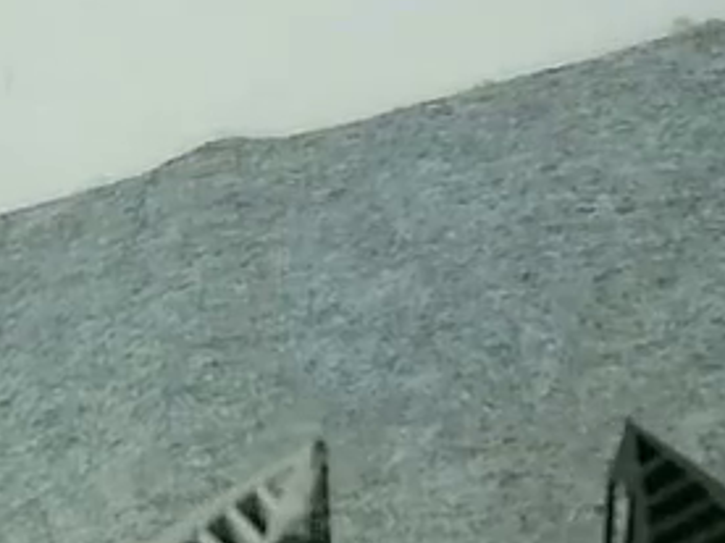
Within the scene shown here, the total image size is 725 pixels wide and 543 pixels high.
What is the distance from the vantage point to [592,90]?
42.6 centimetres

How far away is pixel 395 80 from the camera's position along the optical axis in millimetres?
453

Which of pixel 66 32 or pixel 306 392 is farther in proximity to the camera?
pixel 66 32

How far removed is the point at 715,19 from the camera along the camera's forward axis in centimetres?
44.0

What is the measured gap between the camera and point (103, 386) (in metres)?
0.36

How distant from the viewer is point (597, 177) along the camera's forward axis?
37.9 centimetres

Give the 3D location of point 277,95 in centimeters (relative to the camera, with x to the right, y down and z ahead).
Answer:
(-3.3, -6.8, 45.7)

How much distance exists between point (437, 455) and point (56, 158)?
9.43 inches

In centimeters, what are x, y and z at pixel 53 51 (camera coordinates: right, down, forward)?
(-11.3, -8.1, 44.8)

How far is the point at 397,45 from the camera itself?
0.45 m

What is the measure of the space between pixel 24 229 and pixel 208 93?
0.09 m

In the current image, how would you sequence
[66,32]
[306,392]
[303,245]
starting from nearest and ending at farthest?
1. [306,392]
2. [303,245]
3. [66,32]

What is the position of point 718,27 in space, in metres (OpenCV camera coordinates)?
(0.134, -0.092, 0.437)

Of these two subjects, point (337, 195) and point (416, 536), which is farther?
point (337, 195)

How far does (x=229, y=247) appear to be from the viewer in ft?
1.34

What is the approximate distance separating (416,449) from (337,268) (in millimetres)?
93

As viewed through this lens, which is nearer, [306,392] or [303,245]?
[306,392]

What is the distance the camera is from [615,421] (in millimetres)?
289

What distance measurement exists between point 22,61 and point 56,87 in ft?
0.05

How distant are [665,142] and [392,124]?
0.362 feet

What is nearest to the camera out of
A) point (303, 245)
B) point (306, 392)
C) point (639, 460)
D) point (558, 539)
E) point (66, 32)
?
point (639, 460)

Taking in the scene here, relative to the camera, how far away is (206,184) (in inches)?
17.70

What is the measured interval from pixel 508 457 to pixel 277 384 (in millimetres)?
80
